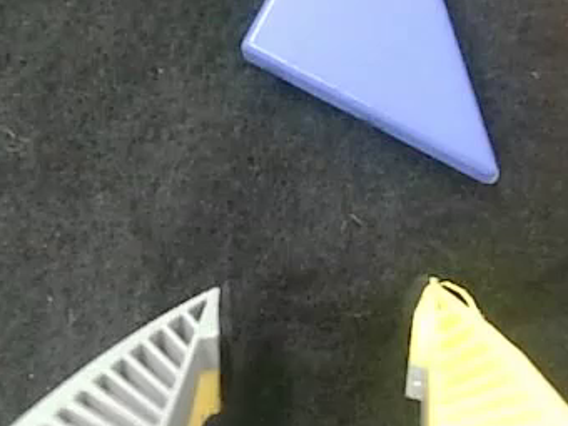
The point at 425,109 is at a depth of 12.4 cm.
The camera sees the point at 40,231 at a depth of 13.4 cm.
The point at 435,361 lies at roughly 11.0 cm from the camera.
